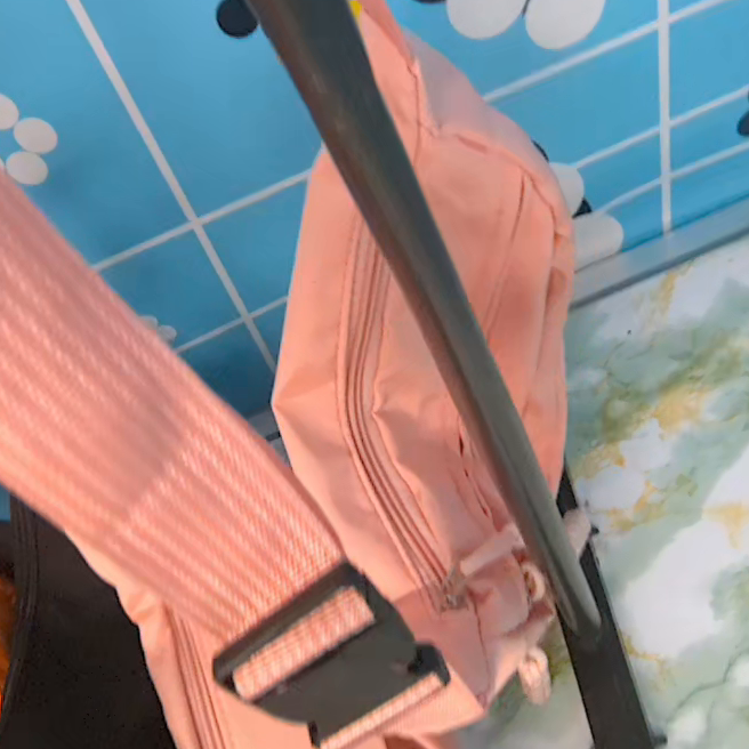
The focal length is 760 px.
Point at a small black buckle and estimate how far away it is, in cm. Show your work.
Pixel: (352, 682)
Edge pixels: (271, 713), (400, 616)
Size in pixels = √((400 - 271)² + (713 - 616)²) = 161 px
Actual size ≈ 4.4 cm
Distance = focal length × actual size / size in pixels = 760 × 4.4 / 161 = 20.8 cm
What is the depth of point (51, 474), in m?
0.138
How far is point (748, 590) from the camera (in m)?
0.387
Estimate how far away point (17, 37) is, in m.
0.361
